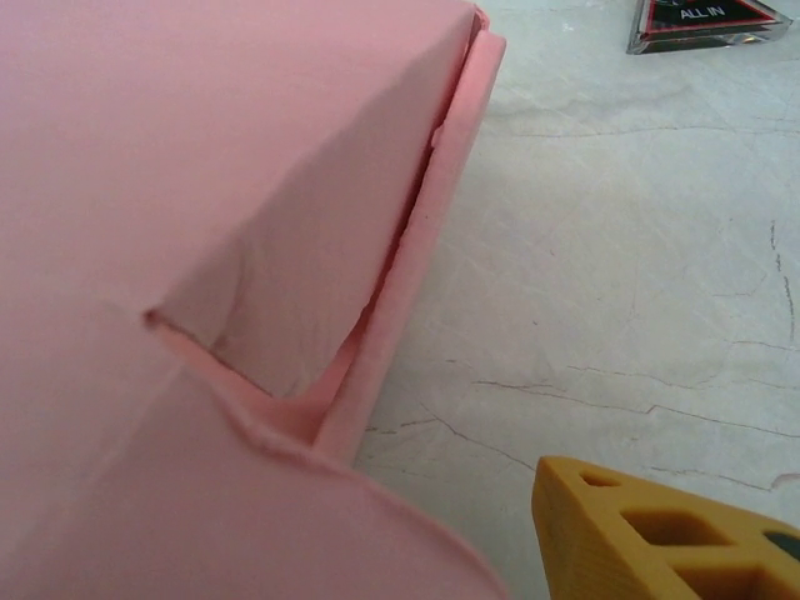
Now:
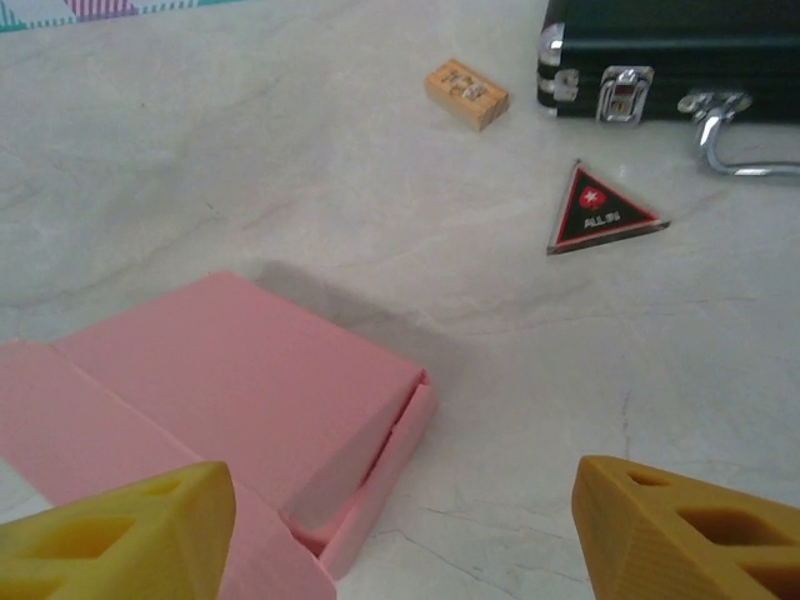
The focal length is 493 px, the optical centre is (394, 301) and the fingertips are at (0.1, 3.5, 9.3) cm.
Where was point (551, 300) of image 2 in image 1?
[642, 105]
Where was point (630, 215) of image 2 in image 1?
[738, 12]
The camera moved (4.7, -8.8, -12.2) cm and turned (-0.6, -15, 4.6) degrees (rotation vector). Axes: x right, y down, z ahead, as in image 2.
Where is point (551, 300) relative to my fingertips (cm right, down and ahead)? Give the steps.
Match in image 1: (642, 105)
Lens distortion: small
Corrected for the turn = (642, 105) rotated by (0.6, 15, -4.6) degrees = (813, 32)
Disparity in y = 32 - 300 = -268 px
Pixels from centre = 32 - 301 = -269 px
Depth = (focal length * move down - pixels from centre * move ahead) / disparity = (493 * (-8.8) - (-269) * (-12.2)) / (-268) = (-4338.4 - 3281.8) / (-268) = -7620.2 / (-268) = 28.4 cm
Right of the camera = (x - centre x) * depth / focal length = (551 - 394) * 28.4 / 493 = 9.0 cm
Down from the camera = (y - centre y) * depth / focal length = (300 - 301) * 28.4 / 493 = -0.1 cm
Offset = (right, down, depth) - fingertips = (9.0, -0.1, 28.4) - (0.1, 3.5, 9.3) = (8.9, -3.6, 19.1) cm
Between the fingers? no
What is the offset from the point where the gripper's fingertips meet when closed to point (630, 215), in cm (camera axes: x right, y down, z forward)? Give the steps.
Match in image 1: (738, 12)
Lens distortion: small
Corrected for the turn = (738, 12) rotated by (0.6, 15, -4.6) degrees = (948, -113)
Disparity in y = -113 - 215 = -328 px
Pixels from centre = -113 - 301 = -414 px
Depth = (focal length * move down - pixels from centre * move ahead) / disparity = (493 * (-8.8) - (-414) * (-12.2)) / (-328) = (-4338.4 - 5050.8) / (-328) = -9389.2 / (-328) = 28.6 cm
Right of the camera: about 13.9 cm
Down from the camera: about -5.0 cm
Offset = (right, down, depth) - fingertips = (13.9, -5.0, 28.6) - (0.1, 3.5, 9.3) = (13.8, -8.5, 19.3) cm
Between the fingers? no
